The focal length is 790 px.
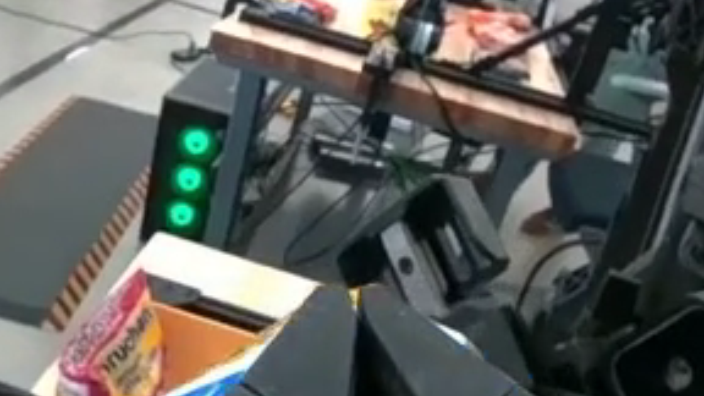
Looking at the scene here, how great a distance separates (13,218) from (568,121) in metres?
1.609

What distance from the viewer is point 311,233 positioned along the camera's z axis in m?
2.519

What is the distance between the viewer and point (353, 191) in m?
2.693

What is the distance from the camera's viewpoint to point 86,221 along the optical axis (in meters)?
2.395

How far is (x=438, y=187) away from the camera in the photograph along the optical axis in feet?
0.850

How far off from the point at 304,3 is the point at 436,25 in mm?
500

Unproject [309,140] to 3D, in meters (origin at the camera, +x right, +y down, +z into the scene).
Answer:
(-0.155, -0.201, 2.760)

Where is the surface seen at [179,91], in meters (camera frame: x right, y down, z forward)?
(-0.486, -0.298, 2.184)

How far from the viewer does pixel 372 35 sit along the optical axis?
5.755 feet

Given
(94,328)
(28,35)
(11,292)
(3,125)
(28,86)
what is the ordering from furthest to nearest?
(28,35), (28,86), (3,125), (11,292), (94,328)

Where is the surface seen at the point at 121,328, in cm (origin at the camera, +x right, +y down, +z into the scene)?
(-15.9, 9.0, 53.4)

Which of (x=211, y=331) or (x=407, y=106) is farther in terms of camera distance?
(x=407, y=106)

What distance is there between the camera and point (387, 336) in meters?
0.087

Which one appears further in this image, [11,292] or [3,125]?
[3,125]

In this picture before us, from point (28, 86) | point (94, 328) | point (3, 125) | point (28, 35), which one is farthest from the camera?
point (28, 35)

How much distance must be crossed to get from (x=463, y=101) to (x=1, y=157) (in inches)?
67.85

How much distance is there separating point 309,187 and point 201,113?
2.263ft

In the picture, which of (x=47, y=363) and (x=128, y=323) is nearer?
(x=128, y=323)

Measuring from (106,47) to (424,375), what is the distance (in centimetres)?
396.2

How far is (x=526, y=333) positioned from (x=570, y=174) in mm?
2069

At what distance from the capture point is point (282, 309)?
763 millimetres

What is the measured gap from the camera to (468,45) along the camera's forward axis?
6.334 feet

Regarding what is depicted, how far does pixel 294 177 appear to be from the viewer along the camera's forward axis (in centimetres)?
265.5
